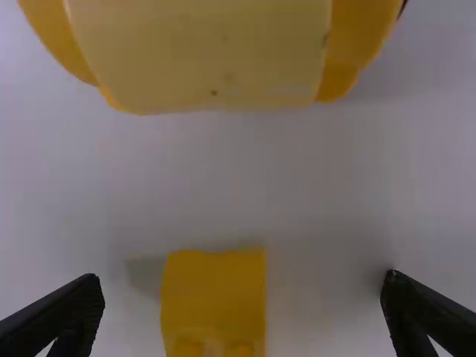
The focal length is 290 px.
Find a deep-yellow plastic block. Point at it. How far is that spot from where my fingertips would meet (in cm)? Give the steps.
Where the fingertips would meet: pixel (241, 288), depth ≈ 9.5 cm
Deep-yellow plastic block: pixel (213, 301), depth ≈ 8.1 cm
Forward = object depth - fingertip depth = 8.1 - 9.5 = -1.4 cm
Right of the fingertips ≈ -0.8 cm
Down from the fingertips ≈ -0.1 cm
Total distance = √(forward² + right² + down²) = √((-1.4)² + (-0.8)² + (-0.1)²) = 1.6 cm
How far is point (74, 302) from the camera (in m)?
0.080
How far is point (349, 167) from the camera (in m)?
0.079
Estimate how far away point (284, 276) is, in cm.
9.7
